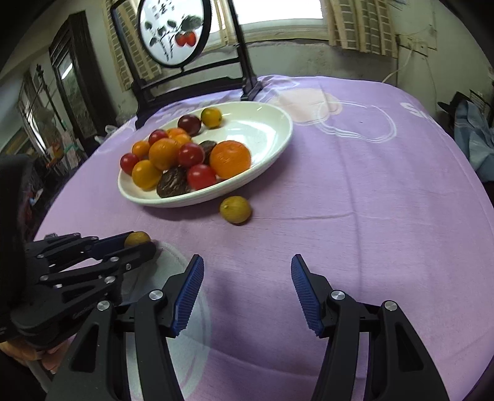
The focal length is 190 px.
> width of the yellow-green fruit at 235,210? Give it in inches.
1.0
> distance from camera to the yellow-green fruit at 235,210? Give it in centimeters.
16.5
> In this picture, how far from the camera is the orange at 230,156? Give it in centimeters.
18.3
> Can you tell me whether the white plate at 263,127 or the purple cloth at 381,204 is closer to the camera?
purple cloth
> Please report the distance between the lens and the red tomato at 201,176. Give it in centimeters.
18.1
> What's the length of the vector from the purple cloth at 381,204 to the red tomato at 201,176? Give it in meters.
0.180
